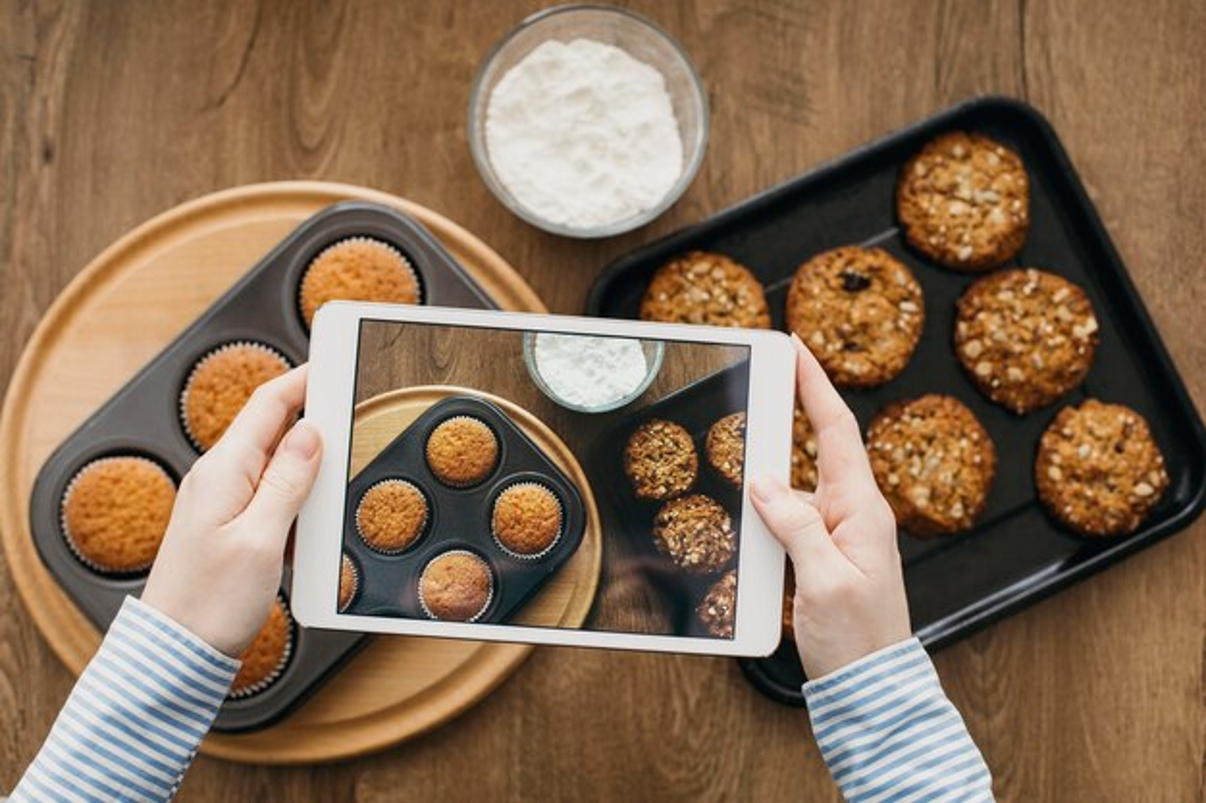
**How far off is the point at x=829, y=233 from whoever took this picture?**
Roughly 93.7 cm

**Which has the larger depth value, the point at x=734, y=312 or the white tablet located at x=542, y=480?**
The point at x=734, y=312

**Judge whether the black baking tray located at x=172, y=449 lies more than 50 cm away from the camera. Return a boolean.**
True

**Give me the depth of the point at x=1033, y=145.**
Roughly 93.8 cm

**I'd like the distance from the camera to the point at x=430, y=20.**
Roughly 94.0 cm

**Kindly provide the distance between the white tablet located at x=542, y=480 and the point at x=829, y=233.**
Roughly 25.8 cm

**Say how far the black baking tray located at x=172, y=449 is from the point at x=430, y=20.**
Roughly 27.9 cm

